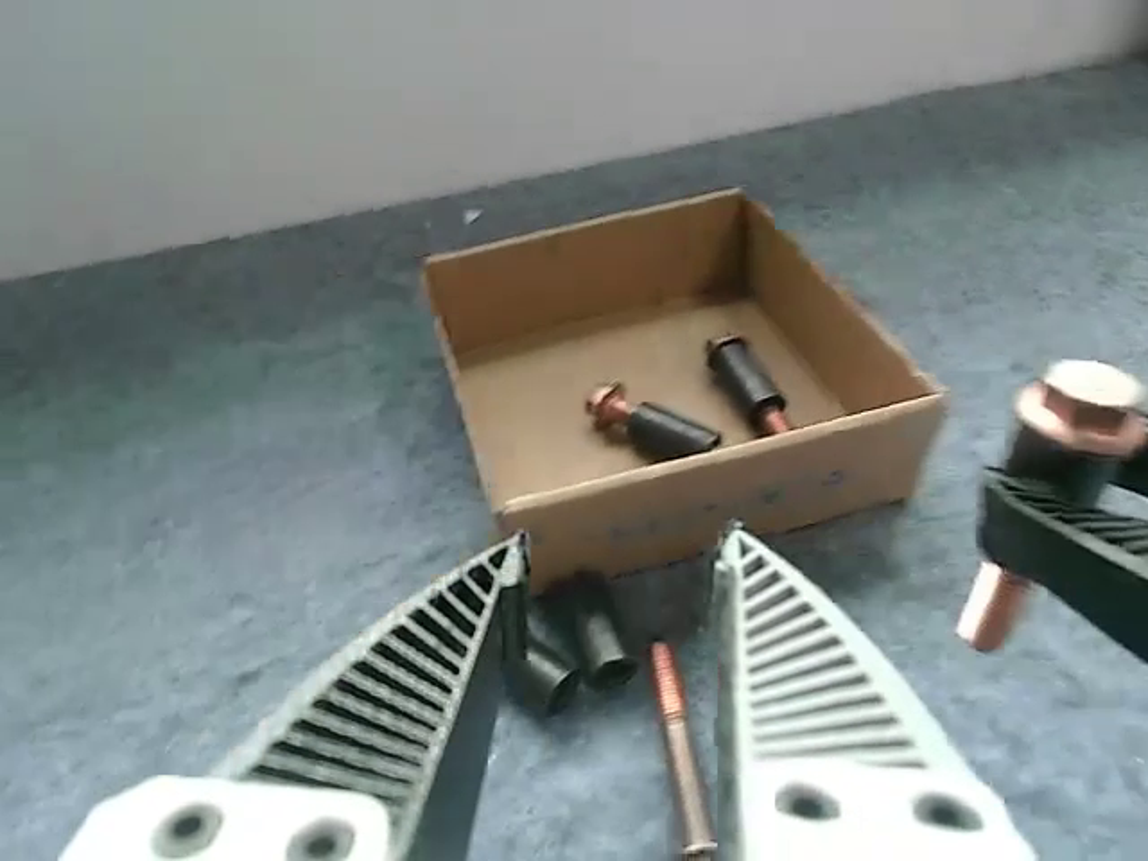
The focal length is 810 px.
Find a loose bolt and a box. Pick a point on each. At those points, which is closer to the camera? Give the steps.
Loose bolt: pixel (680, 756), depth ≈ 23.2 cm
Box: pixel (718, 494), depth ≈ 26.4 cm
Compare the depths: 23.2 < 26.4
Answer: loose bolt
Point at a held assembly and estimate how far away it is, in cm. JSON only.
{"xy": [1068, 433], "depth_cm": 14.1}
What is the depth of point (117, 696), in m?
0.270
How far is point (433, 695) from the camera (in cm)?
9.6
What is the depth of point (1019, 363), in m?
0.347
